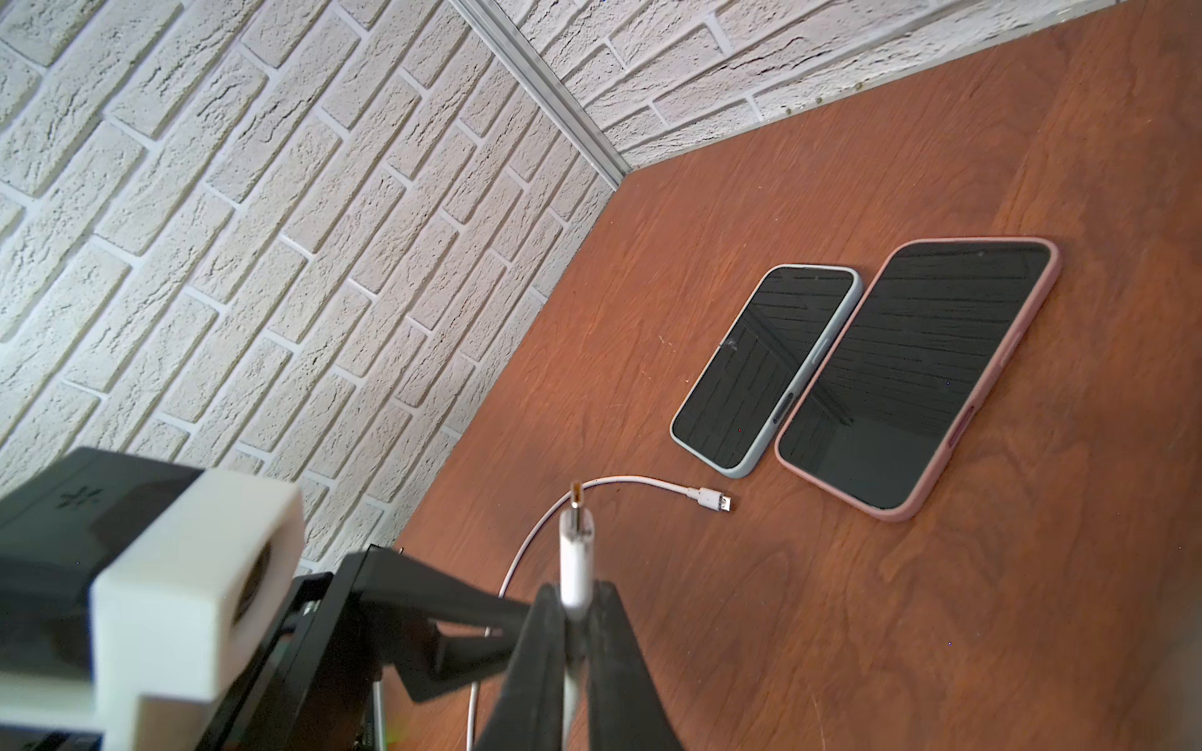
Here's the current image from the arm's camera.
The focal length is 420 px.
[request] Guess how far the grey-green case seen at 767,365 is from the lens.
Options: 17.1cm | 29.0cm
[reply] 29.0cm
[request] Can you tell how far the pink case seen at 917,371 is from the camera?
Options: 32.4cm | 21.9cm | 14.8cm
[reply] 21.9cm
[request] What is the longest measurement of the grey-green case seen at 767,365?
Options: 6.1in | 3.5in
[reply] 6.1in
